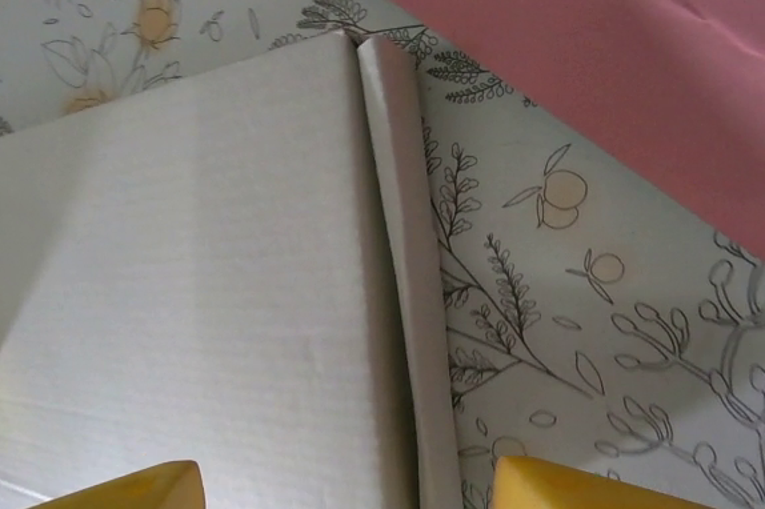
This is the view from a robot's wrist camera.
The distance from the fingertips to the box at pixel [188, 268] is 0.07 meters.
Along the tool axis, the pink cardboard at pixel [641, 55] sits beyond the tool tip by 0.03 meters.
Judging by the wrist camera, the tool tip reaches alignment with the pink cardboard by moving up.
The side offset from the fingertips to the pink cardboard works out to 0.05 meters to the right.
